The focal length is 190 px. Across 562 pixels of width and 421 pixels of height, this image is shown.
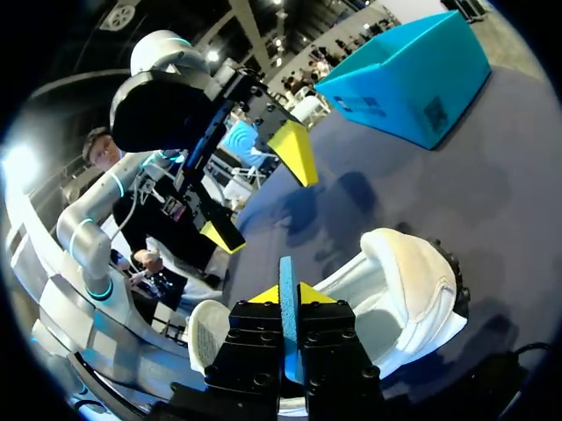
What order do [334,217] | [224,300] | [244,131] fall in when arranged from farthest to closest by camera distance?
[244,131] → [224,300] → [334,217]

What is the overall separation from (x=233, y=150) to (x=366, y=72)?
3.170 m

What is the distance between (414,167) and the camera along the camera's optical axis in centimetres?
21.7

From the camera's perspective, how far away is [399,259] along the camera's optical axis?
0.228 feet

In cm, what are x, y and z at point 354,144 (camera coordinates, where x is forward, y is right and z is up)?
(38.6, 14.0, 16.4)

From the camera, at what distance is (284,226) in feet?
1.457

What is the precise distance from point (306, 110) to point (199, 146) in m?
1.802

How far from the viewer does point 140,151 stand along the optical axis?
4.31 inches

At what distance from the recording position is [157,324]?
1.690 metres

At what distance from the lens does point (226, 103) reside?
11.9cm

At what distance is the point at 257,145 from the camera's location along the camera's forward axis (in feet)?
8.711

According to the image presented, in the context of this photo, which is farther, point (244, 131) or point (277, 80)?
point (277, 80)

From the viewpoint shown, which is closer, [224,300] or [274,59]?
[224,300]

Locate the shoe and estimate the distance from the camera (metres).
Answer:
(400,295), 0.064 metres

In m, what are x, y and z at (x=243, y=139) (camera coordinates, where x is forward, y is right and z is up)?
(2.817, -0.826, 1.277)

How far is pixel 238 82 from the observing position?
98 millimetres

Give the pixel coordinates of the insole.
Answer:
(288, 276)

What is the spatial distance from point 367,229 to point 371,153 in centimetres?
16.7

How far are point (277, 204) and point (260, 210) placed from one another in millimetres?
140
